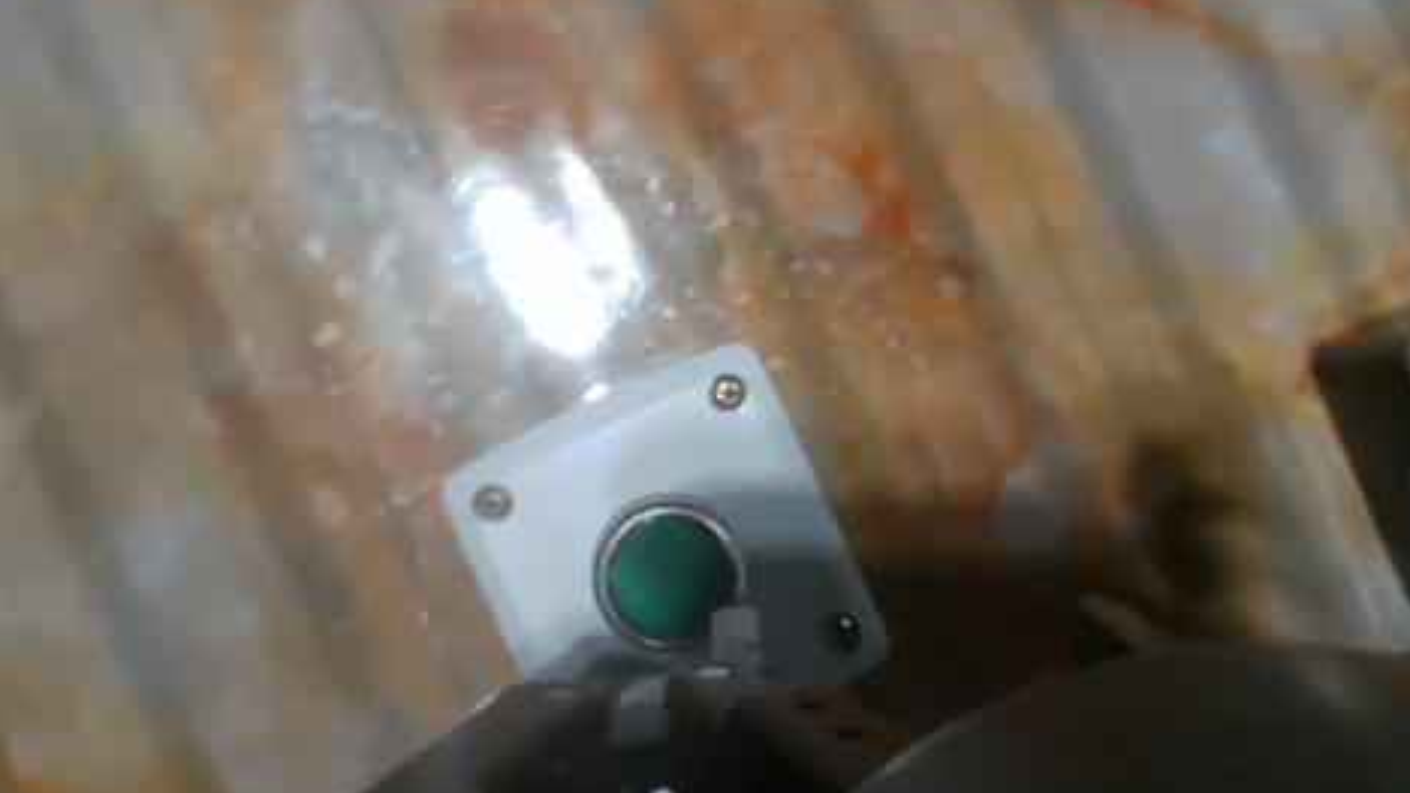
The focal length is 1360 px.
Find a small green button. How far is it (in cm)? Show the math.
Pixel: (673, 580)
Opposite edges: (622, 623), (714, 531)
Size in the image = sqrt((714 - 622)**2 + (623 - 531)**2) = 130 px
Actual size ~ 2.5 cm
Depth = focal length * actual size / size in the image = 1360 * 2.5 / 130 = 26.2 cm
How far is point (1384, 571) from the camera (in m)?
0.355
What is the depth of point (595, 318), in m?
0.346
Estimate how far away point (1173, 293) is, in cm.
35.5
